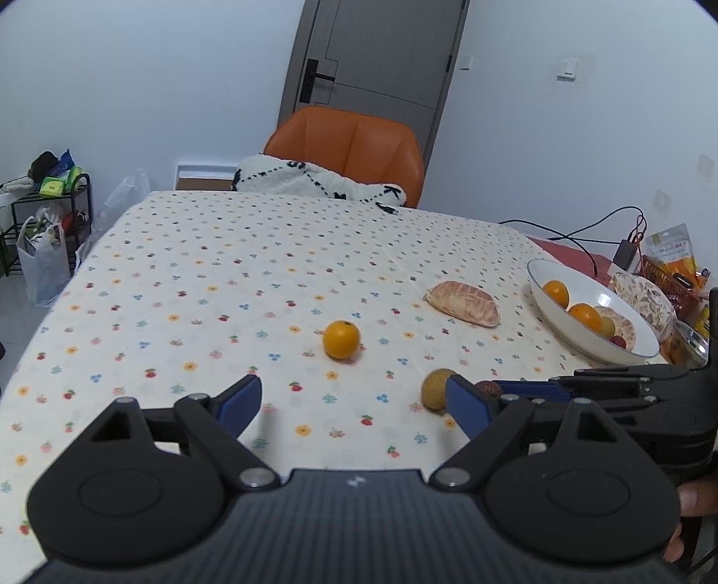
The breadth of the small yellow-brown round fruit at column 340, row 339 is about 1.0 in.
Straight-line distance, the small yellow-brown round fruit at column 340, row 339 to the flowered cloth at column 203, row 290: 4.9 in.
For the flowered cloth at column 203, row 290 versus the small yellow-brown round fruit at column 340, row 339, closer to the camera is the small yellow-brown round fruit.
